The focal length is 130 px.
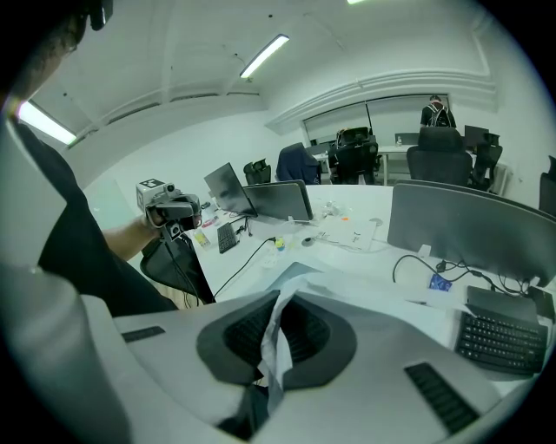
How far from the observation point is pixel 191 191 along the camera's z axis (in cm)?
252.6

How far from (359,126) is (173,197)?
3.88 metres

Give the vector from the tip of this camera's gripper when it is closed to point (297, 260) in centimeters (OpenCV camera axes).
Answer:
(6.9, 8.0, 35.8)

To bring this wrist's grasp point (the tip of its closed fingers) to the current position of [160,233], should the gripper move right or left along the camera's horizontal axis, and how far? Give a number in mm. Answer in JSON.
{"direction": "left", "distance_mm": 308}

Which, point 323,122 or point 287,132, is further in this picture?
point 287,132

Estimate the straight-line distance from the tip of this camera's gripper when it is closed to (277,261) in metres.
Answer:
0.46

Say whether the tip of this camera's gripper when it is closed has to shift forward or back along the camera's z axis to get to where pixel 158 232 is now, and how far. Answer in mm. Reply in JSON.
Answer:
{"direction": "forward", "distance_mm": 164}

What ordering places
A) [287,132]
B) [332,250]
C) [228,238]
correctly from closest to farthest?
[332,250] < [228,238] < [287,132]

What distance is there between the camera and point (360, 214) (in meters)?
0.65

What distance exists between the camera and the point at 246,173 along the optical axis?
2.13 metres

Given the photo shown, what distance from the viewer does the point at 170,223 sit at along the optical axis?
27.4 cm

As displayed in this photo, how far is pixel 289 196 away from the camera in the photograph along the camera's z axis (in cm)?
68.3

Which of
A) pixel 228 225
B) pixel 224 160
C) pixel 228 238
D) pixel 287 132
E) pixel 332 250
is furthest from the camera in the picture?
pixel 287 132

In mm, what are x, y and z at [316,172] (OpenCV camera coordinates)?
(397, -570, 1357)

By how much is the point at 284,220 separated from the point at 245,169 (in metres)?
1.64

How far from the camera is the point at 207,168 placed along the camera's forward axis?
105.56 inches

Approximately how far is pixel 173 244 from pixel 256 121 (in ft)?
13.12

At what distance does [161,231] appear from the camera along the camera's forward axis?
0.27 m

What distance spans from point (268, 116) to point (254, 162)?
275.0cm

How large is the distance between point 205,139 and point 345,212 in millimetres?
3440

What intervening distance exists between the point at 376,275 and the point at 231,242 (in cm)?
79.6

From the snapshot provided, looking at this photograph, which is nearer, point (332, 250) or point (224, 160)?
point (332, 250)

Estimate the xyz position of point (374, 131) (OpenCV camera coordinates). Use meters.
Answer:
(2.215, -2.181, 2.305)

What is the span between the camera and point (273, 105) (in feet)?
10.31

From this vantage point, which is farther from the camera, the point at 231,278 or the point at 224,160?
the point at 224,160

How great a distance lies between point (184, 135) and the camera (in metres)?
2.25

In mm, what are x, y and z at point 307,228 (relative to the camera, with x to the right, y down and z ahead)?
(147, 25, 712)
